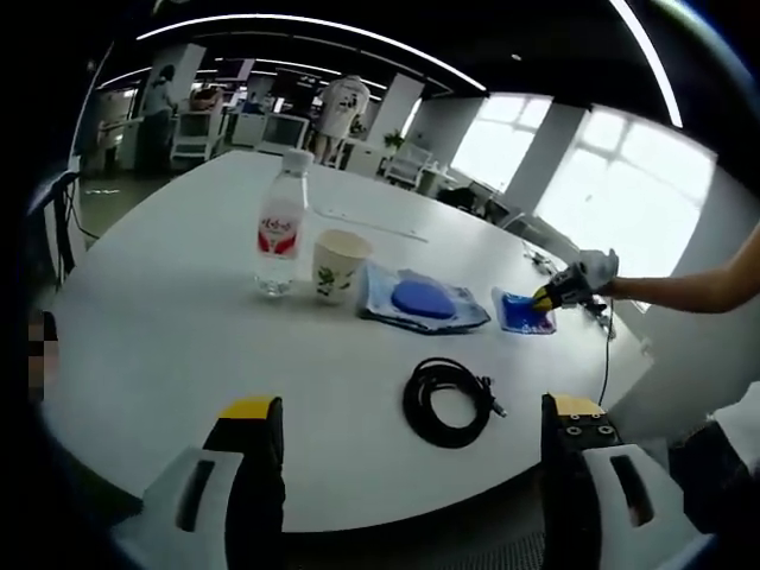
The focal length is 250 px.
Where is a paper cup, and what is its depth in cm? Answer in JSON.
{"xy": [341, 252], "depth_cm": 28.4}
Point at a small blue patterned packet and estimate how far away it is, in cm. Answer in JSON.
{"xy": [518, 317], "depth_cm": 42.9}
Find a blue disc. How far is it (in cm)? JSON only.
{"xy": [416, 297], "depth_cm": 39.1}
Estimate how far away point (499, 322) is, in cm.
43.1
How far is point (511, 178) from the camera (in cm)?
292.4
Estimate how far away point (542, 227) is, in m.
2.44
